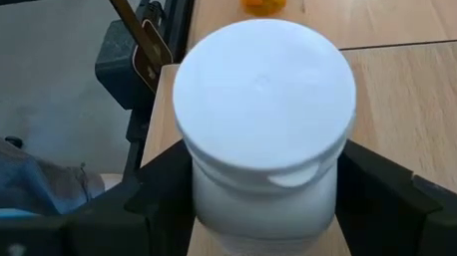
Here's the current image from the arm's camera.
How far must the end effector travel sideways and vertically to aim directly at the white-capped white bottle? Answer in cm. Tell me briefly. I'd say 0.5 centimeters left and 2.5 centimeters up.
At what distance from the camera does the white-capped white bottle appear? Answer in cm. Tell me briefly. It's about 6.6 centimeters away.
